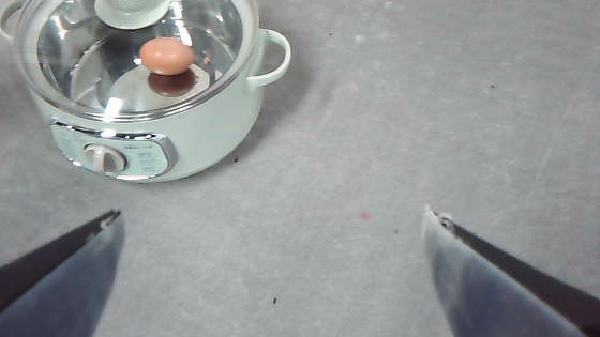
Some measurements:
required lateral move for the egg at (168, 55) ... left
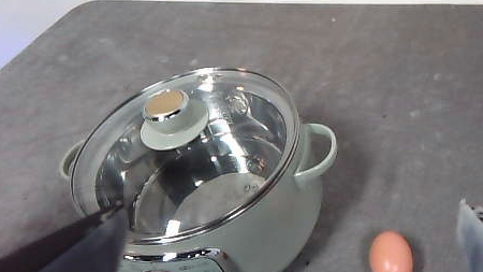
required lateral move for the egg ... right
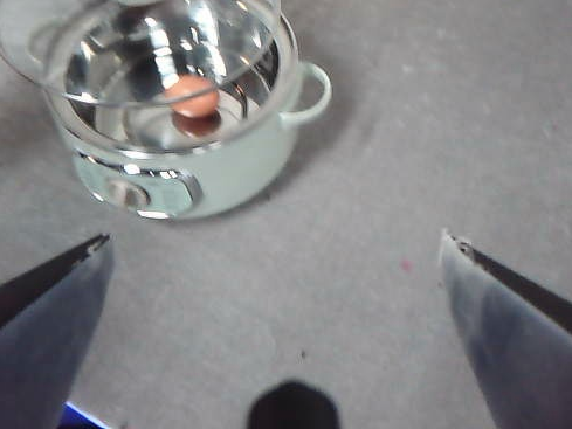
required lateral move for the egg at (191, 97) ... left
